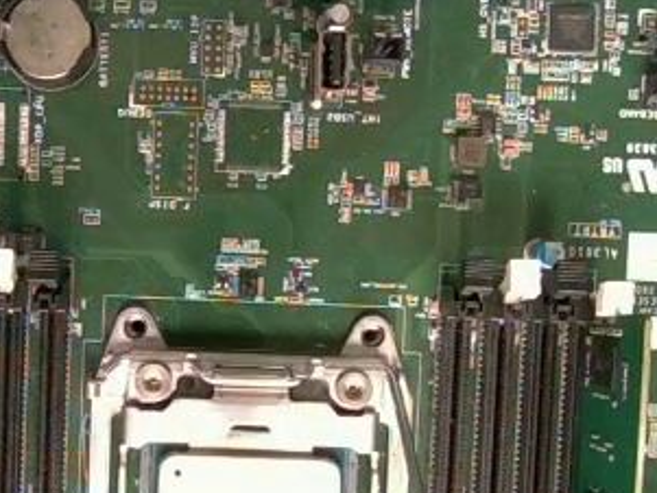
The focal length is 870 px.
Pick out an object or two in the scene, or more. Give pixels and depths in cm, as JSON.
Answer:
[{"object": "socket", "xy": [142, 422], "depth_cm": 19.4}]

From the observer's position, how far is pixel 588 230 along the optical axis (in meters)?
0.220

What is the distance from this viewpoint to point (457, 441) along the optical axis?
20.8cm

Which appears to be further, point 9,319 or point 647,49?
point 647,49

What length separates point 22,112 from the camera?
202 millimetres

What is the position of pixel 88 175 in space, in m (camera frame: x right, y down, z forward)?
(-0.057, -0.017, 0.204)

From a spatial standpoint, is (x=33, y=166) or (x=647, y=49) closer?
(x=33, y=166)

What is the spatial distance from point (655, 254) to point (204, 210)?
0.359ft

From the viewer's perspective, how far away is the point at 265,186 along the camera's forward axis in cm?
21.0

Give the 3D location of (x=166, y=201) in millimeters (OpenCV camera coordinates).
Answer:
(-39, -11, 206)

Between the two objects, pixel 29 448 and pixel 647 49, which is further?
pixel 647 49

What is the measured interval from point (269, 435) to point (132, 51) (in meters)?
0.097

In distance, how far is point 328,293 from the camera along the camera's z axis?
0.210 metres

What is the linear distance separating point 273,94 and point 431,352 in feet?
0.237

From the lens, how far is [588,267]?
0.219m

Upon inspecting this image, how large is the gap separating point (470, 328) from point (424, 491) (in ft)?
0.134

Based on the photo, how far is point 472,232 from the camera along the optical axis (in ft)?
0.709

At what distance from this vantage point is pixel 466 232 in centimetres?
21.6
